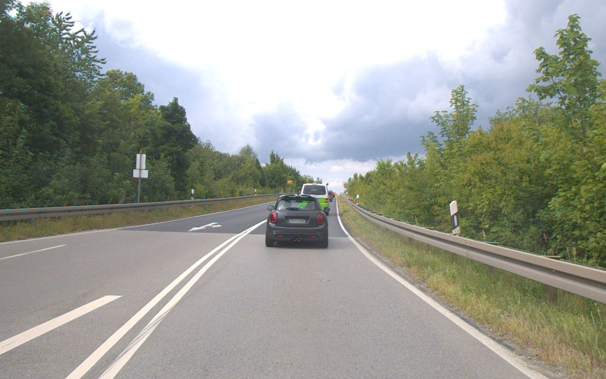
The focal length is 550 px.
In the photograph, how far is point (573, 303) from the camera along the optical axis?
243 inches

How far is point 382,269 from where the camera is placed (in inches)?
435

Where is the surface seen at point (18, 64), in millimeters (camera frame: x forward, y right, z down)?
(24254, -12330, -5152)

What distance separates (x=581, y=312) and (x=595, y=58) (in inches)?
220

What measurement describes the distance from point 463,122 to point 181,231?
10.7 meters

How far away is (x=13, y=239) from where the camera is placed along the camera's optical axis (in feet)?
51.3

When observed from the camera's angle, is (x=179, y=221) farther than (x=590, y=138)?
Yes

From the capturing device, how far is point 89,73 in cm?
3780

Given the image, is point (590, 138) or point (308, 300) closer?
point (308, 300)

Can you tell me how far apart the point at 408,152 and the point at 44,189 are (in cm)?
1577

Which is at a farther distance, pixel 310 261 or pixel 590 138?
pixel 310 261

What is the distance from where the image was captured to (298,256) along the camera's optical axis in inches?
519

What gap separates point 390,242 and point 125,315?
9.76m

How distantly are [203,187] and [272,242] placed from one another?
27.5 metres

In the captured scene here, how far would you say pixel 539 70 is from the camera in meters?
9.80

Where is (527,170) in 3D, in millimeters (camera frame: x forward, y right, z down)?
(11998, 4940, -402)

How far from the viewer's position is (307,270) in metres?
10.8

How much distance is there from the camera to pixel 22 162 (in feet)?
68.4

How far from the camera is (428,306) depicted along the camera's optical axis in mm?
7378

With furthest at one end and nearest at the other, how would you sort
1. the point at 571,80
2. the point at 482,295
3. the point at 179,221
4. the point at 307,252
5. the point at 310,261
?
the point at 179,221 → the point at 307,252 → the point at 310,261 → the point at 571,80 → the point at 482,295

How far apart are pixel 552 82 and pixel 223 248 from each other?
8752 mm

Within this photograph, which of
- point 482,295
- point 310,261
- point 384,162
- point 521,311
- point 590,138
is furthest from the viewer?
point 384,162

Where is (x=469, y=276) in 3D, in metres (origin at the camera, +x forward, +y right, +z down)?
(8.43, 2.57, 1.27)
